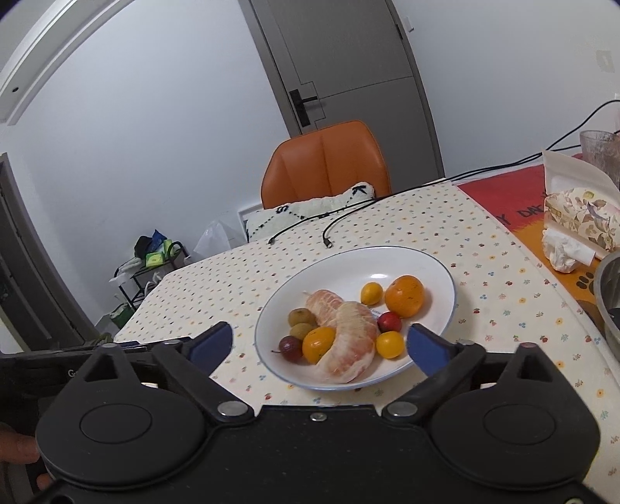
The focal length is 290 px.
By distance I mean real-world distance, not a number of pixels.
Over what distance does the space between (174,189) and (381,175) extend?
1539mm

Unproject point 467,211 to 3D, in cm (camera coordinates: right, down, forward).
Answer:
(24.8, -7.6, 43.6)

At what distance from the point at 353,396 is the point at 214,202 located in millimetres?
1843

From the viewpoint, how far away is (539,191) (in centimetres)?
41.2

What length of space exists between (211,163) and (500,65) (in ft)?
5.537

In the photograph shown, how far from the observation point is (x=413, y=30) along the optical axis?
1208mm

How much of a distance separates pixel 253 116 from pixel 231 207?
625 mm

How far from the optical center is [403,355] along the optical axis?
0.239 m

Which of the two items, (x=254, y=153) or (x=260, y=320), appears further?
(x=254, y=153)

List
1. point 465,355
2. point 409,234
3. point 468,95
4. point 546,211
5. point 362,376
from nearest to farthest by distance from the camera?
point 465,355 < point 362,376 < point 546,211 < point 409,234 < point 468,95

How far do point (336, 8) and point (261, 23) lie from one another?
46.4 centimetres

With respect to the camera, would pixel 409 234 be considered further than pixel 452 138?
No

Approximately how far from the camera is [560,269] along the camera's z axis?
24.2 centimetres

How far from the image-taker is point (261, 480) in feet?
0.120

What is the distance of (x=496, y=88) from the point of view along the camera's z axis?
0.824 metres

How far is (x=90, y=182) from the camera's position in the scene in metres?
1.704

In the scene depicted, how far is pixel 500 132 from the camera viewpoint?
931 millimetres

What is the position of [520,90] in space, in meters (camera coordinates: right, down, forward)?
(0.690, -0.569, 0.687)

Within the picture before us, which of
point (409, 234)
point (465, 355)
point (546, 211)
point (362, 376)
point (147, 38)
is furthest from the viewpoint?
point (147, 38)

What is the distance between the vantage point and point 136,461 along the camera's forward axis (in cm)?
3.4

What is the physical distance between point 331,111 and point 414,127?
0.533m

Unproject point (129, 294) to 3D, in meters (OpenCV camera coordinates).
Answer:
(-1.557, 0.307, 2.002)

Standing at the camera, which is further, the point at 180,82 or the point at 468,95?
the point at 180,82
